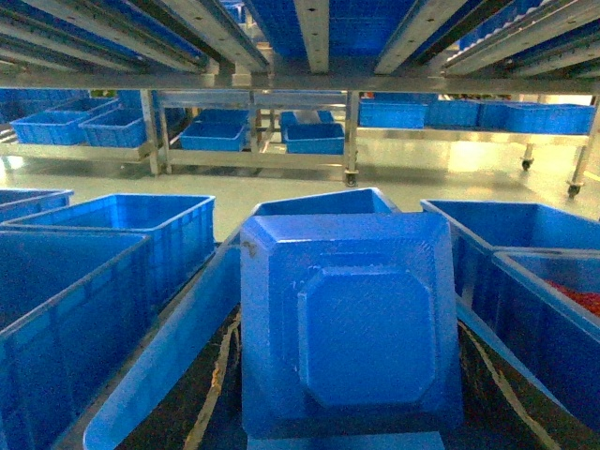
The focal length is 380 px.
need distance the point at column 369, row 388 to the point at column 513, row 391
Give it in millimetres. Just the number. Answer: 24
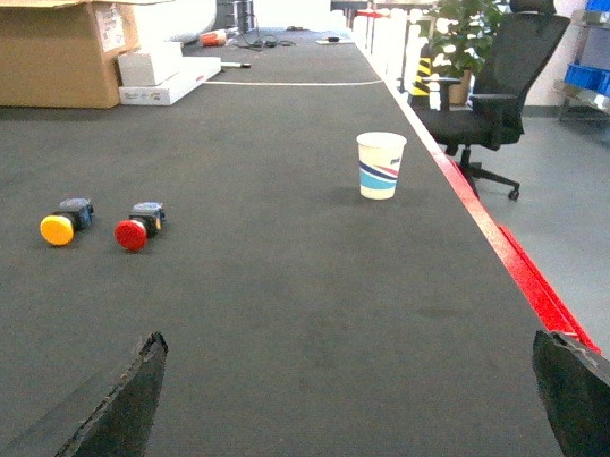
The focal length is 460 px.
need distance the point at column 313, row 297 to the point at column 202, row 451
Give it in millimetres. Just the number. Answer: 203
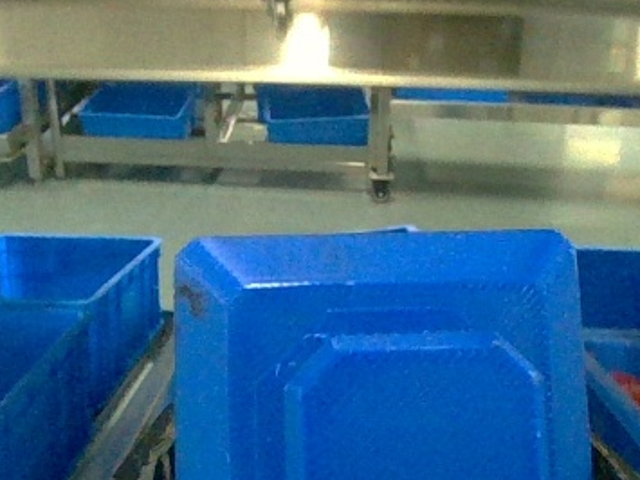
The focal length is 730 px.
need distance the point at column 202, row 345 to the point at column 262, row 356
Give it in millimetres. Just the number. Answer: 6
